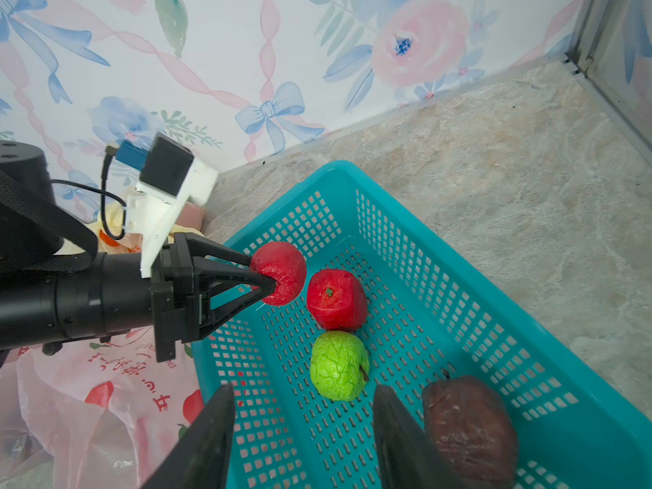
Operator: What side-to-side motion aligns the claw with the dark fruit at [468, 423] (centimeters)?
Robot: right 12.5
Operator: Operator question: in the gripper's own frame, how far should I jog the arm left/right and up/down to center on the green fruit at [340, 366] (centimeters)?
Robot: right 2.7, then down 14.0
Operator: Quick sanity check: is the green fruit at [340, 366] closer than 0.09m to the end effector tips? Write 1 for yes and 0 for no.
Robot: 0
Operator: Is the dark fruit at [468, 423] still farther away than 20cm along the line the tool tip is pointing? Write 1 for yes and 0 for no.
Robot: 0
